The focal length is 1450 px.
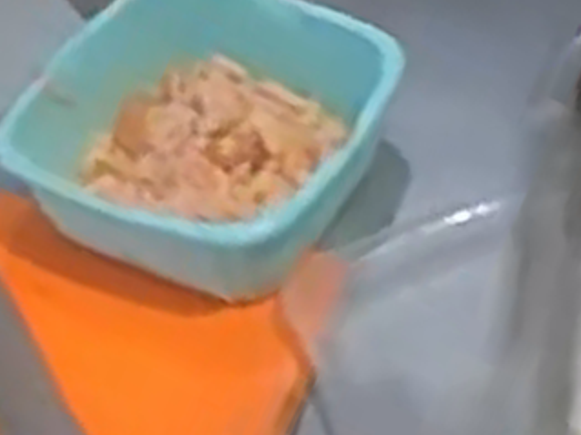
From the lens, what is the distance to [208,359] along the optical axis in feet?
2.77

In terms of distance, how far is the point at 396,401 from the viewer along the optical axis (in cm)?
80.3

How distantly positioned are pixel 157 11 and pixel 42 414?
25.2 centimetres

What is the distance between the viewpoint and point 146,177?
2.950ft

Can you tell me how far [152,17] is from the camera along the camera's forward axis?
88.6 cm

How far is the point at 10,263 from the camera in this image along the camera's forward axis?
0.89 metres

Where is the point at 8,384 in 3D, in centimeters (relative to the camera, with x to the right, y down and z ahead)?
(-16.2, 9.6, 83.1)

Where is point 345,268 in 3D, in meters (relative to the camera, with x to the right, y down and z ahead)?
(0.033, 0.031, 0.876)

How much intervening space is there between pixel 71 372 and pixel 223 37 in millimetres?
218

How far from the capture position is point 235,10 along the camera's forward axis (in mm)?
867

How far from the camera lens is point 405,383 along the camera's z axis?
0.81 metres

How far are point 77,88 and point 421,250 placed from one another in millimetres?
229

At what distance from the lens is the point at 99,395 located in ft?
2.69

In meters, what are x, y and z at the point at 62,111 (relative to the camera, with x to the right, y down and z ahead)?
(-0.137, -0.063, 0.882)

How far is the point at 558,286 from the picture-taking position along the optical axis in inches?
18.74
